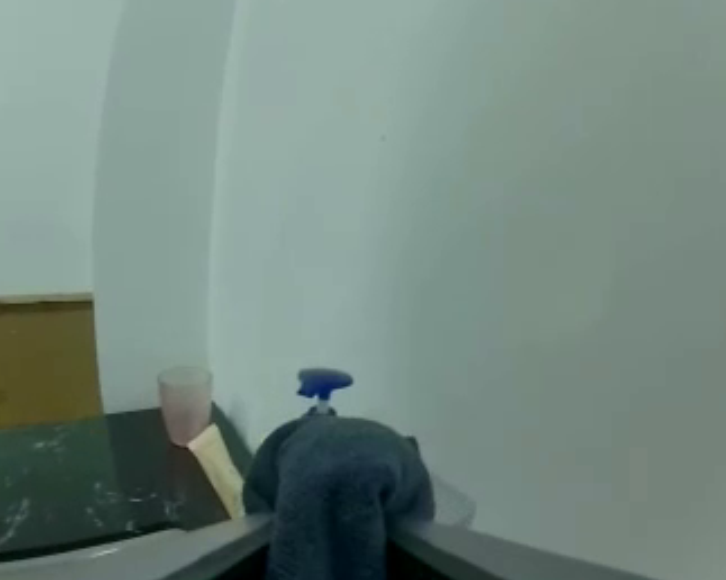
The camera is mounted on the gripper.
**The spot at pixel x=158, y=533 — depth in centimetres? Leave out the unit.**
25.3

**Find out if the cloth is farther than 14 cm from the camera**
No

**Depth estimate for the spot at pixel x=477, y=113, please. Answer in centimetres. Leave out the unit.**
20.3

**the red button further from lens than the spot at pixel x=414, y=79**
Red button not visible

